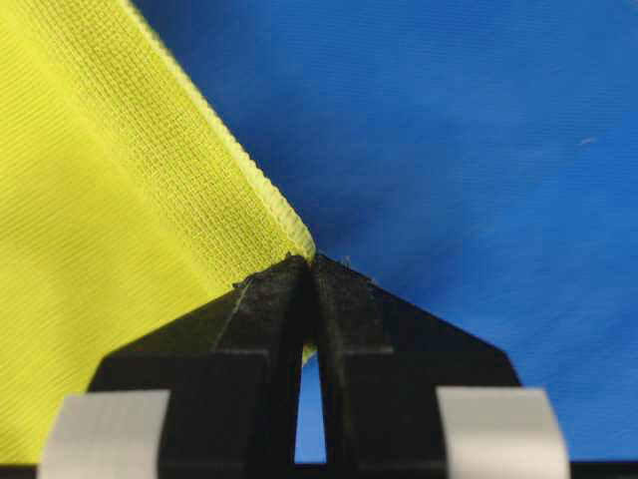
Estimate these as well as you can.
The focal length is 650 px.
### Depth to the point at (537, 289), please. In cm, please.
21.3

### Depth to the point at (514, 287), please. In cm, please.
21.2

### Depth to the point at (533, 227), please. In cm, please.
21.6

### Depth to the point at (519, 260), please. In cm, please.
21.4

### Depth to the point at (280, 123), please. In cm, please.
21.4

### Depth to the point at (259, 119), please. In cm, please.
21.4

